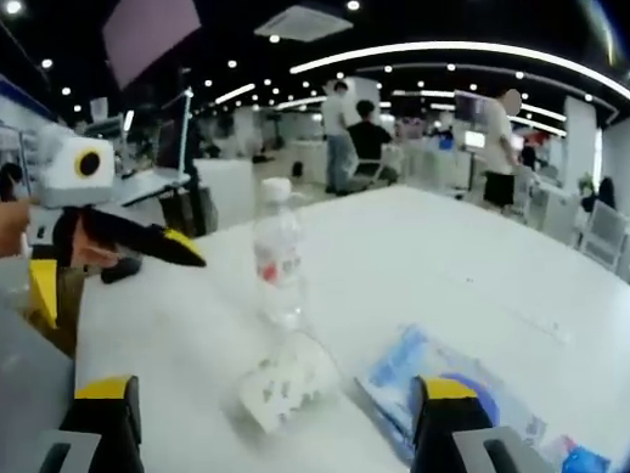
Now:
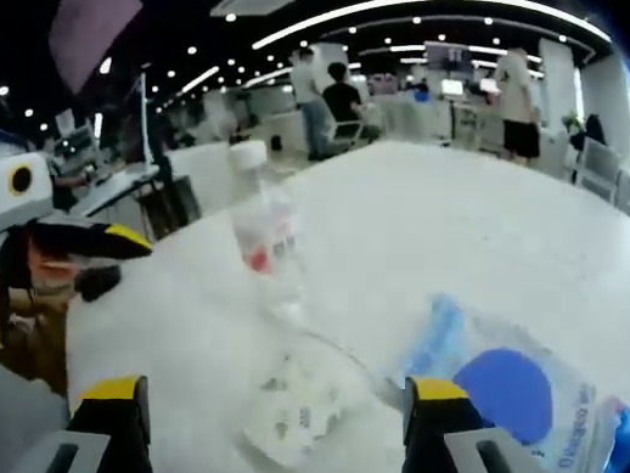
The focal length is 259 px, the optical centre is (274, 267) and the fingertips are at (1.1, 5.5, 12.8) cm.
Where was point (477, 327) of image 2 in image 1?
[438, 354]
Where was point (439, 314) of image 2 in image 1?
[406, 338]
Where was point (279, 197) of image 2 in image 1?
[293, 224]
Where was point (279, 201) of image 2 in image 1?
[293, 227]
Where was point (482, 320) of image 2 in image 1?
[444, 349]
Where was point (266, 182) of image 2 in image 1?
[285, 210]
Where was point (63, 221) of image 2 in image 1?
[119, 214]
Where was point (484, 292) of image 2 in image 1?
[453, 329]
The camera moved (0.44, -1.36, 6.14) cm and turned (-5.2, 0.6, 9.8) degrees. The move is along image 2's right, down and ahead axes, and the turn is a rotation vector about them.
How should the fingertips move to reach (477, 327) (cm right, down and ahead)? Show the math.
Match in image 1: (438, 354)
Lens distortion: too large to triangulate
Estimated depth ≈ 17.5 cm
Right of the camera ≈ 18.3 cm
Down from the camera ≈ 5.4 cm
From the fingertips = (right, down, depth) - fingertips = (18.3, 5.4, 17.5) - (1.1, 5.5, 12.8) = (17.2, -0.1, 4.7) cm
Between the fingers? no
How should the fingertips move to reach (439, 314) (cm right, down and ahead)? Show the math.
Match in image 1: (406, 338)
Lens distortion: too large to triangulate
Estimated depth ≈ 18.5 cm
Right of the camera ≈ 14.1 cm
Down from the camera ≈ 4.0 cm
From the fingertips = (right, down, depth) - fingertips = (14.1, 4.0, 18.5) - (1.1, 5.5, 12.8) = (13.0, -1.5, 5.7) cm
Between the fingers? no
